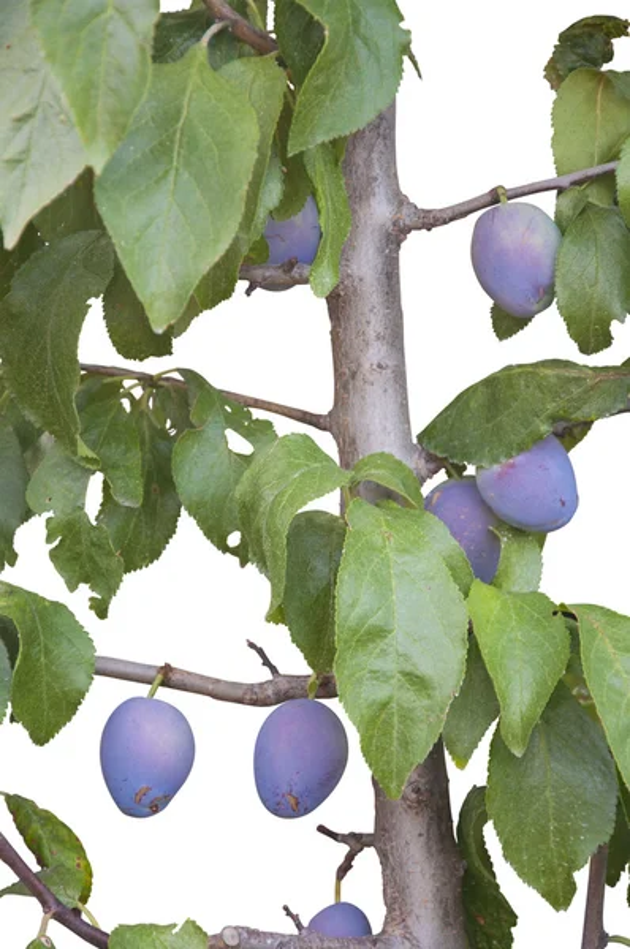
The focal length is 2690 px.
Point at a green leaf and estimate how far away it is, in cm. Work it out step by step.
Position in the image: (396, 638)
Endpoints: (393, 508), (399, 793)
Span in the image = sqrt((399 - 393)**2 + (793 - 508)**2) = 285 px
Actual span ~ 8.6 cm
Distance = focal length * actual span / span in the image = 2690 * 8.6 / 285 = 81.2 cm
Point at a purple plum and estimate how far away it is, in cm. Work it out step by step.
Position in the image: (146, 755)
Endpoints: (140, 816), (152, 699)
Span in the image = sqrt((152 - 140)**2 + (816 - 699)**2) = 118 px
Actual span ~ 4.0 cm
Distance = focal length * actual span / span in the image = 2690 * 4.0 / 118 = 91.2 cm
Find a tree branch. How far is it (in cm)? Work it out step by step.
Position in the image: (236, 397)
Endpoints: (81, 362), (328, 423)
Span in the image = sqrt((328 - 81)**2 + (423 - 362)**2) = 254 px
Actual span ~ 9.0 cm
Distance = focal length * actual span / span in the image = 2690 * 9.0 / 254 = 95.3 cm
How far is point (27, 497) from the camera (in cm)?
90.2
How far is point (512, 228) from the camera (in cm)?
90.5
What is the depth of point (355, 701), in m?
0.808
